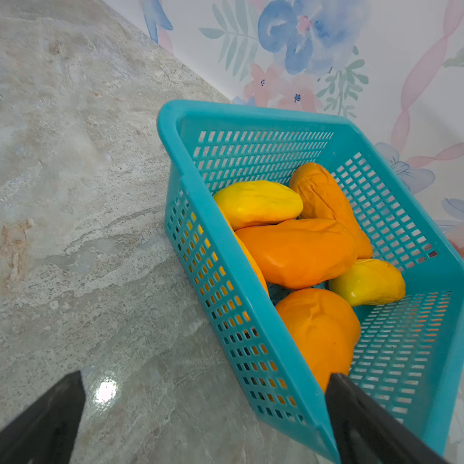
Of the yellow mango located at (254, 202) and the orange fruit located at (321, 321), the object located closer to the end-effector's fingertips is the orange fruit.
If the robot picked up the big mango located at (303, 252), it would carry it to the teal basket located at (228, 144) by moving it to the left in the frame.
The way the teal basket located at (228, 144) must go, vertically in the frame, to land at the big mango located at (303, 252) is down.
